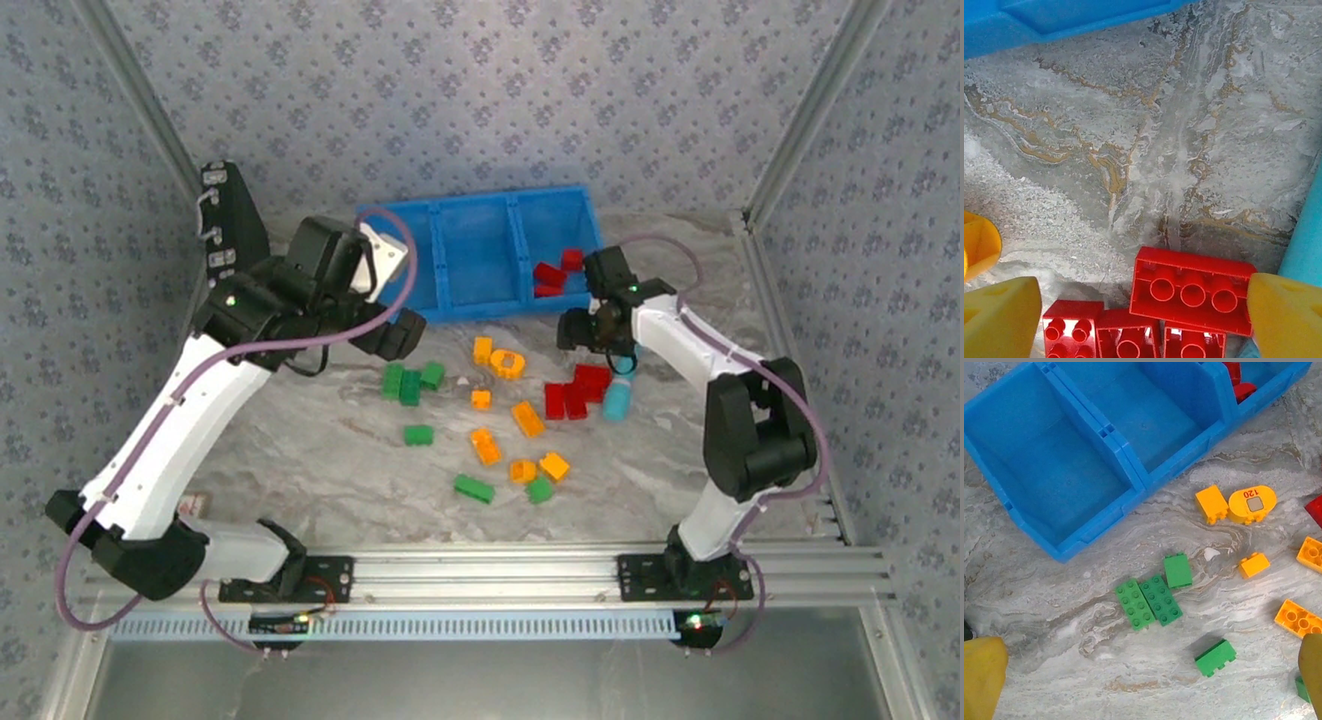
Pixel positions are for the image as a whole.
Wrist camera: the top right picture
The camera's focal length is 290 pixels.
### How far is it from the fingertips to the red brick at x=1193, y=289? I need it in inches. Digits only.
2.6

